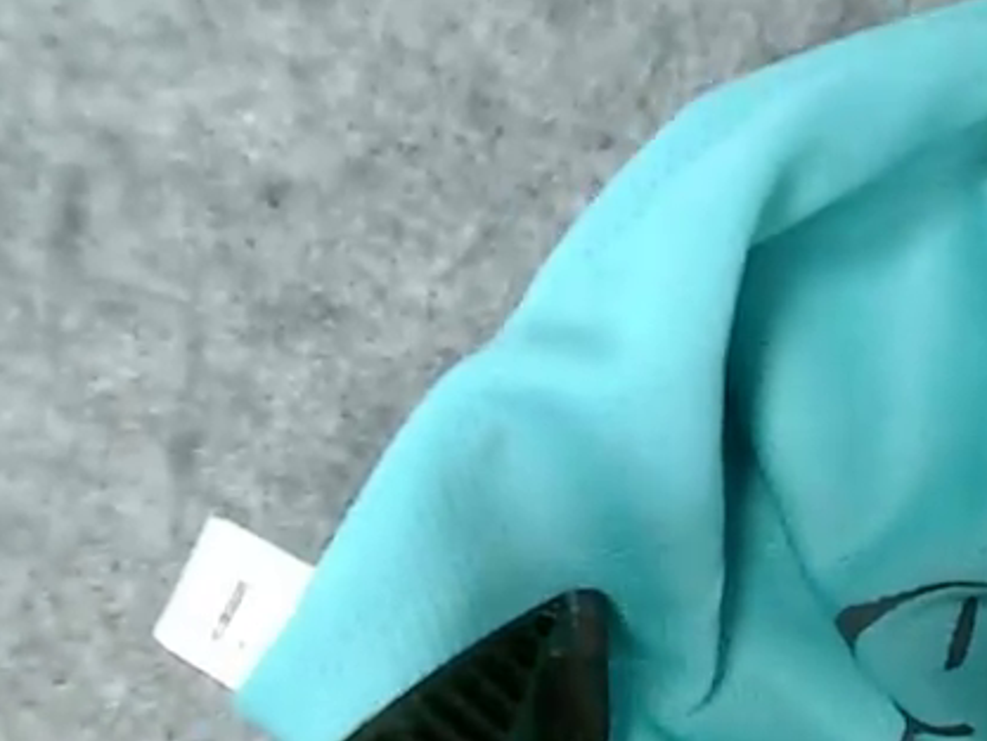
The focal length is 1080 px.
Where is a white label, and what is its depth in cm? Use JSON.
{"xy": [233, 595], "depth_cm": 13.0}
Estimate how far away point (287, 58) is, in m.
0.117
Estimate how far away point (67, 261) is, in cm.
12.1
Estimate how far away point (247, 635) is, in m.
0.131
